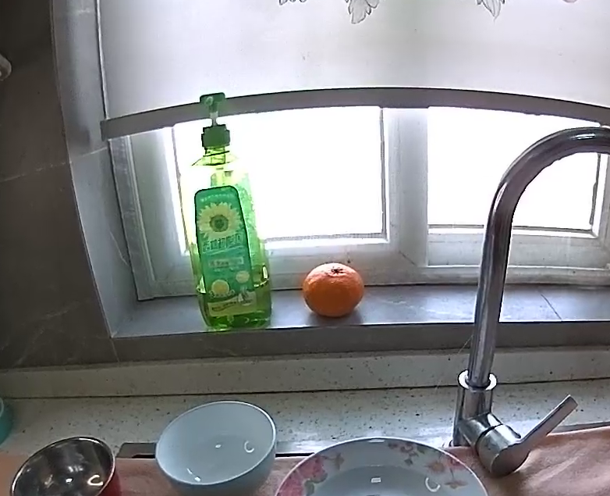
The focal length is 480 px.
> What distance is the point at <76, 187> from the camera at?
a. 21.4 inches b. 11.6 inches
a.
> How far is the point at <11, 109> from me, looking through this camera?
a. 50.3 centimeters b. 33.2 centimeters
a.
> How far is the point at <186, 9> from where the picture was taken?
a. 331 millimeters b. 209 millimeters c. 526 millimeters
c.
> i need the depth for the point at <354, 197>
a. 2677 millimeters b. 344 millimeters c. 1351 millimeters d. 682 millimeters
d.
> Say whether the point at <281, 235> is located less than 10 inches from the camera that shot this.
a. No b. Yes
a.
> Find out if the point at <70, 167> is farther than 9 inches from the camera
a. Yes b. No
a.
